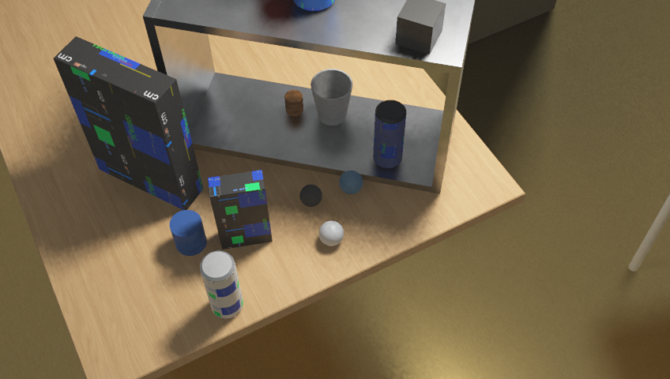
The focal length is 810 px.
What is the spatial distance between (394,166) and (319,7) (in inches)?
13.75

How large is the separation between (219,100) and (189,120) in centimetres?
8.5

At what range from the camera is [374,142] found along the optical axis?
1435 mm

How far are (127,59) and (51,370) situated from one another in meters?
1.314

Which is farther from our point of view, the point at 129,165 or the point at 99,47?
the point at 129,165

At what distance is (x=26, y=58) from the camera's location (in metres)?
1.664

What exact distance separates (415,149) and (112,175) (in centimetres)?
55.6

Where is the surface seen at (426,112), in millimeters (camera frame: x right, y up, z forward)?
(174, 146, 1549)

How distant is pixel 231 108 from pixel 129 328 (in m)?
0.470

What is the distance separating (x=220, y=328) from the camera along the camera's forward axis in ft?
4.308

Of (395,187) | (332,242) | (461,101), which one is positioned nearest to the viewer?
(332,242)

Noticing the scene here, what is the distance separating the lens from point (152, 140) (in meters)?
1.301

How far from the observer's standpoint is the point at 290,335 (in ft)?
7.599

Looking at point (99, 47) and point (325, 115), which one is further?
point (325, 115)

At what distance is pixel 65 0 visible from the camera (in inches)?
69.39

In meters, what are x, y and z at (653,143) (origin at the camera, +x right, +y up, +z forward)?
(1.055, 0.153, 2.703)

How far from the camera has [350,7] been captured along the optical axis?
126.8 cm

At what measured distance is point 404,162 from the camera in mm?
1481

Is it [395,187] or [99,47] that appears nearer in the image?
[99,47]

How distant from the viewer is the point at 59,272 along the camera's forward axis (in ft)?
4.513

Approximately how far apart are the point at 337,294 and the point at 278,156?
97.8 cm

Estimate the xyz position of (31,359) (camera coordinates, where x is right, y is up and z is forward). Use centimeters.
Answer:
(-84.9, -47.7, 228.2)

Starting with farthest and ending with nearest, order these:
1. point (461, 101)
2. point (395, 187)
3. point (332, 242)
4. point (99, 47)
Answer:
point (461, 101)
point (395, 187)
point (332, 242)
point (99, 47)
